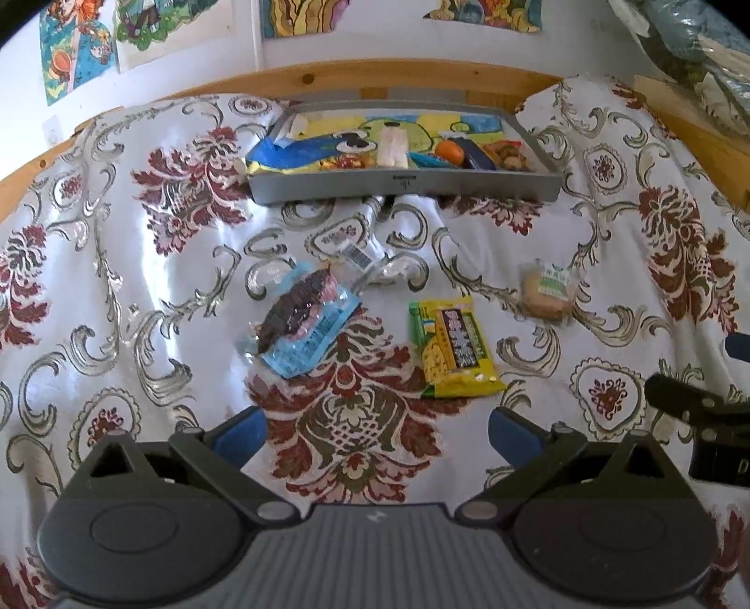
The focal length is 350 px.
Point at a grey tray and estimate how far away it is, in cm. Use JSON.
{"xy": [272, 189], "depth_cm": 34.2}
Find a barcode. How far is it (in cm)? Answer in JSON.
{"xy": [352, 252], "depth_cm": 29.1}
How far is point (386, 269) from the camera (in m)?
0.29
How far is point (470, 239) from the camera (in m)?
0.32
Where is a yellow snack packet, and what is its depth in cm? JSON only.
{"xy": [457, 362], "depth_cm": 24.0}
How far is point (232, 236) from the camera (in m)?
0.32
